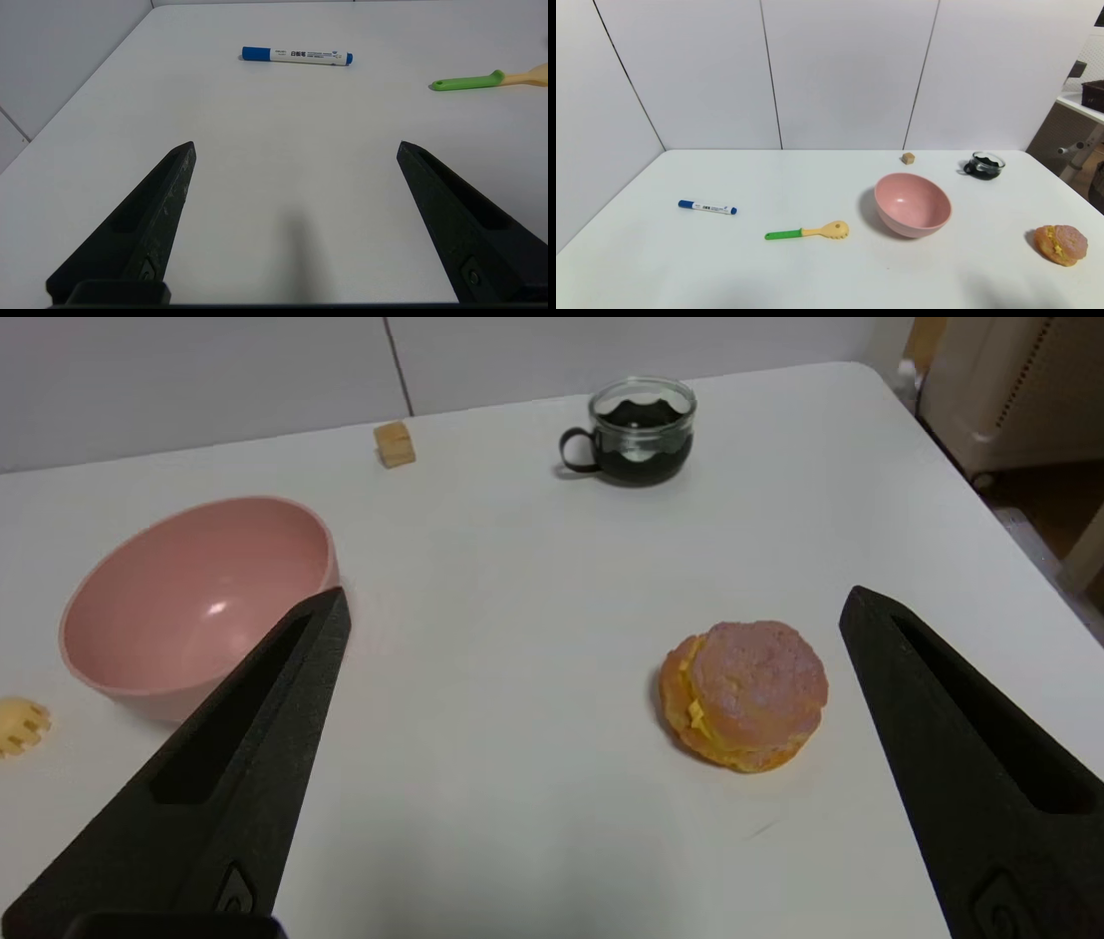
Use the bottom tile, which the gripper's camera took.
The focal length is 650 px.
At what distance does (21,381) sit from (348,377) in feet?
0.898

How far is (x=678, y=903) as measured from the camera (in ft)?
0.930

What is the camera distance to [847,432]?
508mm

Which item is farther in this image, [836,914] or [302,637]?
[836,914]

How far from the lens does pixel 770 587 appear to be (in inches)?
15.95

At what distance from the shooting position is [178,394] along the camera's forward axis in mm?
556

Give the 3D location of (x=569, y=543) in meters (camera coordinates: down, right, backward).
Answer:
(-0.059, 0.011, -0.451)

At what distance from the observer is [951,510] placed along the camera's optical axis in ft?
1.434

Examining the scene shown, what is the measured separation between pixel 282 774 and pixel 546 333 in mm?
530

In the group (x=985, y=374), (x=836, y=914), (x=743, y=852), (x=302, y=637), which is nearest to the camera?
(x=302, y=637)

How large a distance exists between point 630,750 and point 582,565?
14.4 centimetres

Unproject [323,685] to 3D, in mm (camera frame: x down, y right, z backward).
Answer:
(10, -38, -107)

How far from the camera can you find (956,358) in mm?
1382

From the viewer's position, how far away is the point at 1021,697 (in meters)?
0.337

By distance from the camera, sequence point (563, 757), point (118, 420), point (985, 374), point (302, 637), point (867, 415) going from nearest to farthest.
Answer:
point (302, 637)
point (563, 757)
point (867, 415)
point (118, 420)
point (985, 374)

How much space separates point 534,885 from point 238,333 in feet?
1.618

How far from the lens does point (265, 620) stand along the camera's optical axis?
0.422m

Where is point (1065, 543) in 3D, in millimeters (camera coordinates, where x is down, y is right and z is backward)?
(-171, 1051, -1338)

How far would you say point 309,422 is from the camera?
0.586 m

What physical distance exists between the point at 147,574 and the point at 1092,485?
1.808 meters

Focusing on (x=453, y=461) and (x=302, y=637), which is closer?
(x=302, y=637)

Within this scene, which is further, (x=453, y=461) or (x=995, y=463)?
(x=995, y=463)

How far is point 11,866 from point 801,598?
46.1 cm
